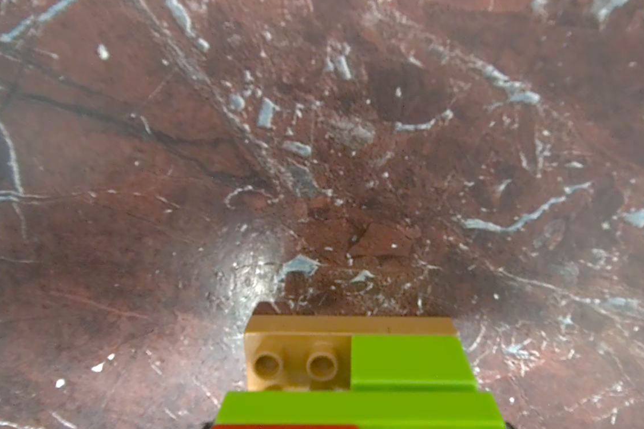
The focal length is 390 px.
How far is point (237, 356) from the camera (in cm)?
12.8
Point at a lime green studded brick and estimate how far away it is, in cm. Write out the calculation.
Location: (396, 364)
Edge pixels: (350, 363), (469, 363)
Apparent size = 469 - 350 = 119 px
Actual size: about 3.2 cm
Depth = focal length * actual size / apparent size = 390 * 3.2 / 119 = 10.5 cm
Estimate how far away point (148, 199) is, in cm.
11.3
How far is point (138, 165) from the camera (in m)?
0.110
